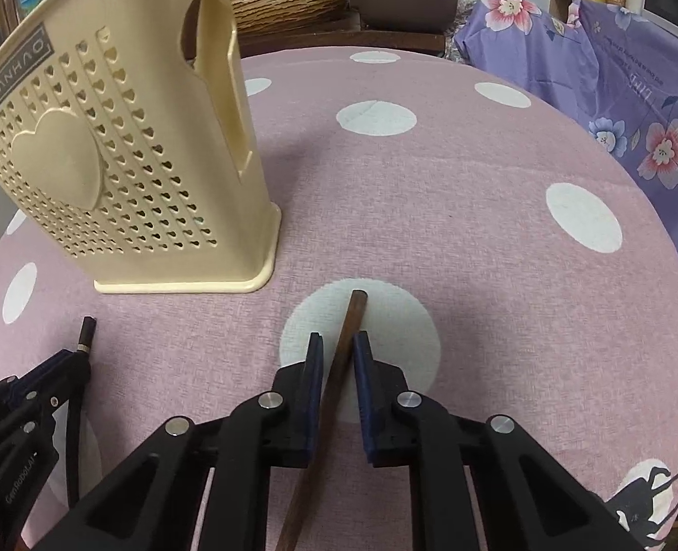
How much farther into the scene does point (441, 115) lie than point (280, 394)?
approx. 6.2 inches
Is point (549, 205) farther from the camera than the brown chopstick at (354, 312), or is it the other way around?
point (549, 205)
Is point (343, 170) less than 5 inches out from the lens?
no
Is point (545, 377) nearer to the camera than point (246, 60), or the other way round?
point (545, 377)
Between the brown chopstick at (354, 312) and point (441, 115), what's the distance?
approx. 8.2 inches
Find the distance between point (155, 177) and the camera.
approx. 3.5 inches
